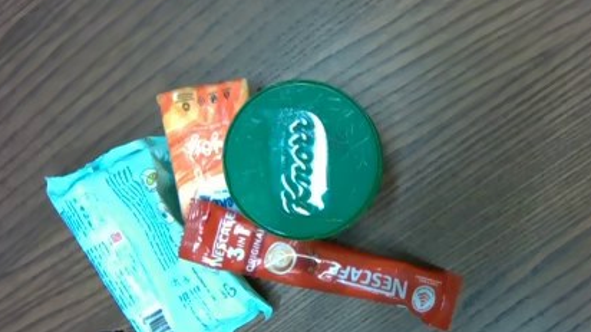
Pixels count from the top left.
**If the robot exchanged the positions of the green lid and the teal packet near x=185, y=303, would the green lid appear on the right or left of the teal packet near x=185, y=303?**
left

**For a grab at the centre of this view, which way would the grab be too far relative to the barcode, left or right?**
right

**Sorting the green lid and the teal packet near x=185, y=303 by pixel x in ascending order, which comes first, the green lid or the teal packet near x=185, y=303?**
the teal packet

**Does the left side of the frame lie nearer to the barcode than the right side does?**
yes

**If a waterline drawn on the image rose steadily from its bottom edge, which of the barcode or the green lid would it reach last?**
the green lid

